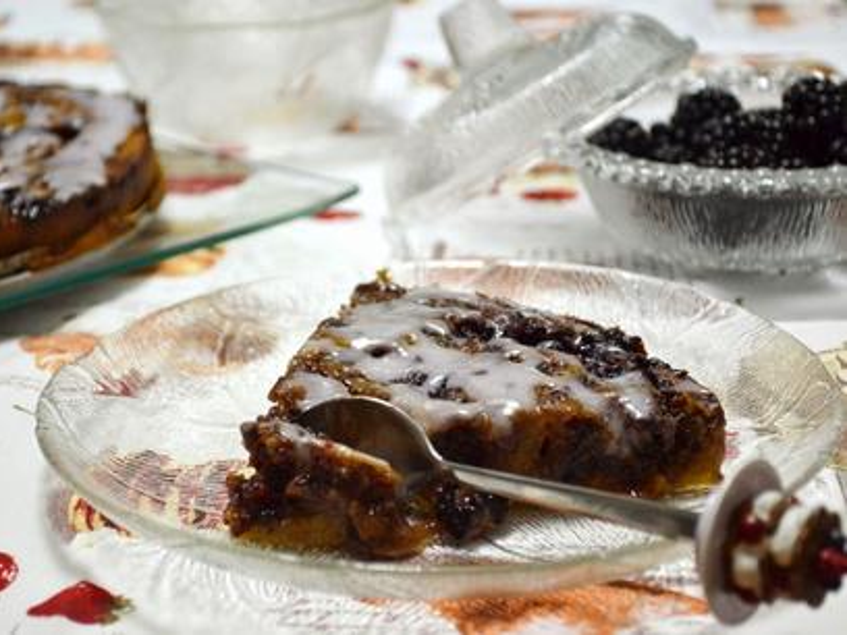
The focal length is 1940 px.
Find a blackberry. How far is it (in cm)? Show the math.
Location: (702, 106)
Opposite edges: (673, 117), (735, 98)
Size in pixels = √((735 - 673)² + (117 - 98)²) = 65 px
Actual size ≈ 2.3 cm
Depth = focal length × actual size / size in pixels = 1940 × 2.3 / 65 = 68.6 cm
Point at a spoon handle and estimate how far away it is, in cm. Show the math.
Location: (582, 501)
Opposite edges: (445, 463), (696, 526)
Size in pixels = √((696 - 445)² + (526 - 463)²) = 259 px
Actual size ≈ 6.0 cm
Depth = focal length × actual size / size in pixels = 1940 × 6.0 / 259 = 44.9 cm
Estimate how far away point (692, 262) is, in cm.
65.3
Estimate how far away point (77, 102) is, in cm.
73.5
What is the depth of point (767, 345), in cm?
54.2
